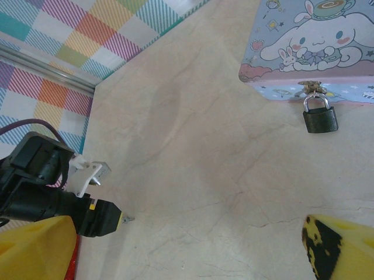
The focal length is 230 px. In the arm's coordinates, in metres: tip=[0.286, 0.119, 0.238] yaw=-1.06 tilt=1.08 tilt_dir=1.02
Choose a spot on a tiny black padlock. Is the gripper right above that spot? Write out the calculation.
Tiny black padlock: pixel (319, 119)
Spot straight below the gripper: (330, 235)
Gap right in the picture ≈ 0.025 m, ignoring height (the point only appears left of the landing spot because of the viewpoint)
Gap up in the picture ≈ 0.122 m
Picture right, in the arm's axes = (cos(yaw), sin(yaw)) = (cos(-1.06), sin(-1.06)) = (0.489, -0.872)
Picture up, in the arm's axes = (-sin(yaw), cos(yaw)) = (0.872, 0.489)
Move = gap right * picture right + gap up * picture up = 0.025 * (0.489, -0.872) + 0.122 * (0.872, 0.489) = (0.119, 0.038) m
New position = tip + move = (0.286, 0.119) + (0.119, 0.038) = (0.405, 0.157) m
Distance to move = sqrt(0.119^2 + 0.038^2) = 0.125 m
Lined up (within 0.02 m)? 0.125 >= 0.02, so no
